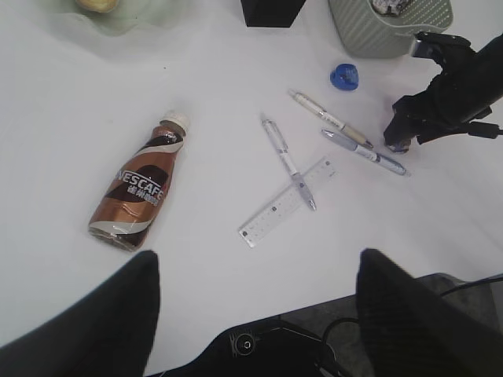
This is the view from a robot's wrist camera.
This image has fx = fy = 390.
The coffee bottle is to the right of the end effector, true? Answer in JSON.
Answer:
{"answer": false}
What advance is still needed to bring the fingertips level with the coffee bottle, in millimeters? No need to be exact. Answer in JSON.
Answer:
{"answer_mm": 263}
